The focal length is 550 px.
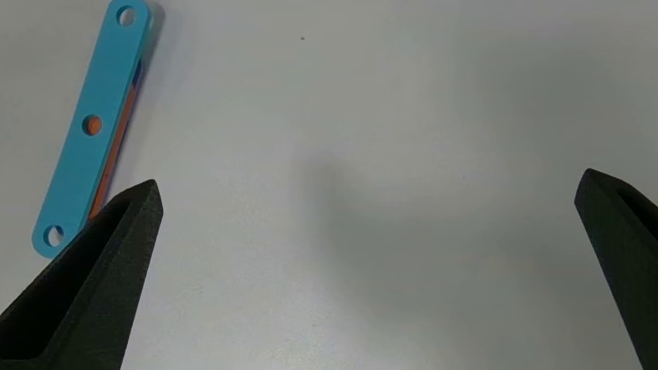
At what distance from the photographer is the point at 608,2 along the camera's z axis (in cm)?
22.5

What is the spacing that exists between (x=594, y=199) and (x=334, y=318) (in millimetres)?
131

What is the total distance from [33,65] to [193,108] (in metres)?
0.082

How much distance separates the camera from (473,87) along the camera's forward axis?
22.7cm

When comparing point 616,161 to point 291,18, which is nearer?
point 616,161

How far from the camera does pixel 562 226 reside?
8.40 inches

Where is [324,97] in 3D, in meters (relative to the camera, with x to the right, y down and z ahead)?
(-0.002, -0.037, 0.234)

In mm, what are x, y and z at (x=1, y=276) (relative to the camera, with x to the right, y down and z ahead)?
(-148, 41, 241)

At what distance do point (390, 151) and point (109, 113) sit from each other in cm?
12.1

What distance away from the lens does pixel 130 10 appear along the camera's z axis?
24.4 cm

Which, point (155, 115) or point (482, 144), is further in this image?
point (155, 115)

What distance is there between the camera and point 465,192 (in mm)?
221

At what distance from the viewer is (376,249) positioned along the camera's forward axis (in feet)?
0.726

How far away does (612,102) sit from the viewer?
0.219 m

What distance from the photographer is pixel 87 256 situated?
0.095 metres

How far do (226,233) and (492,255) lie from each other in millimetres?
109

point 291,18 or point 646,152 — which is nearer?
point 646,152

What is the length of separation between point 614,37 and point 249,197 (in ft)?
0.535

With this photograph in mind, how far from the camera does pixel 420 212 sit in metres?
0.221

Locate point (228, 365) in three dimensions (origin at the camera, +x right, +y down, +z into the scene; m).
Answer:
(-0.042, 0.075, 0.222)

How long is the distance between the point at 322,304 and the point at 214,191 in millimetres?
67
